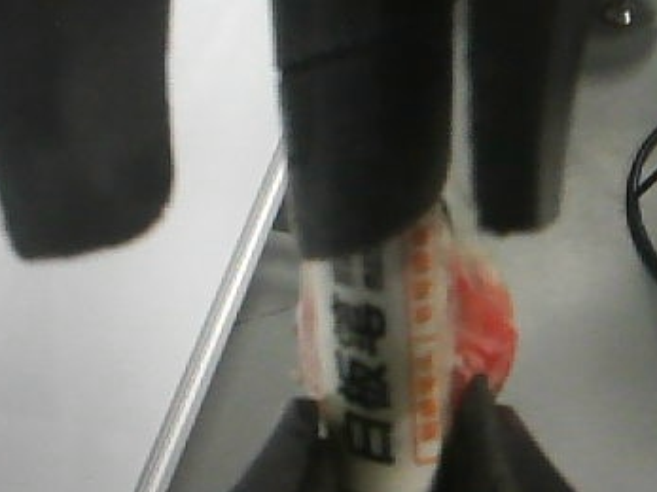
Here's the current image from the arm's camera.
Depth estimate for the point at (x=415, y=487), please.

4.5 inches

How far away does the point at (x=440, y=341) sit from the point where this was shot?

4.3 inches

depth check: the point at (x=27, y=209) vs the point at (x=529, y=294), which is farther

The point at (x=529, y=294)

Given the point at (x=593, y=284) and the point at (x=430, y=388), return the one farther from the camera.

The point at (x=593, y=284)

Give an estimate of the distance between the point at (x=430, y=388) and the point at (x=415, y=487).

0.5 inches

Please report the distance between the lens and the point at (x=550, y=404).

50.1 inches

